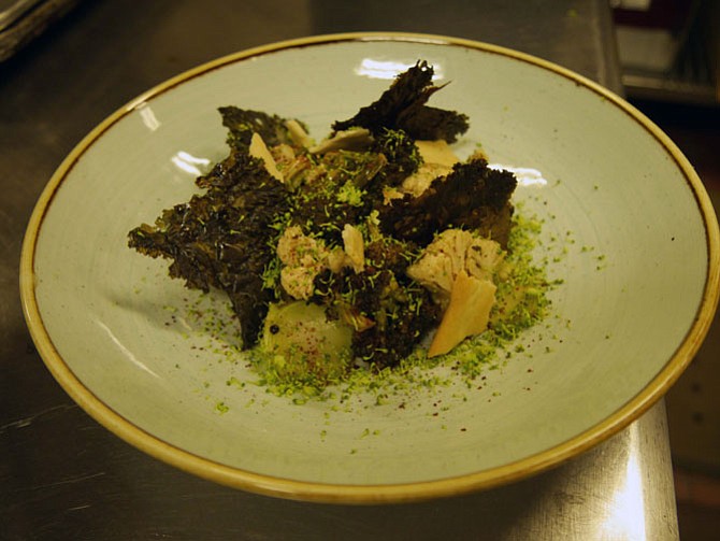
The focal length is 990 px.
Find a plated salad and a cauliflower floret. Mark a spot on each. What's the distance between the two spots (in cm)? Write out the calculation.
Plated salad: at (355, 239), depth ≈ 35.4 cm
Cauliflower floret: at (455, 261), depth ≈ 35.5 cm
Offset across the image ≈ 3.7 cm
Depth offset = 35.5 - 35.4 = 0.1 cm
Straight-line distance = √(offset across the image² + depth offset²) = √(3.7² + 0.1²) = 3.7 cm
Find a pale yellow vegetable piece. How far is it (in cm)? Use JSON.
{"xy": [463, 313], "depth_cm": 35.4}
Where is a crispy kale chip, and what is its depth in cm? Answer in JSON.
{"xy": [222, 237], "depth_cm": 36.3}
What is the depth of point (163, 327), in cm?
36.7
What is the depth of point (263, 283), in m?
0.368
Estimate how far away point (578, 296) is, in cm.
36.7
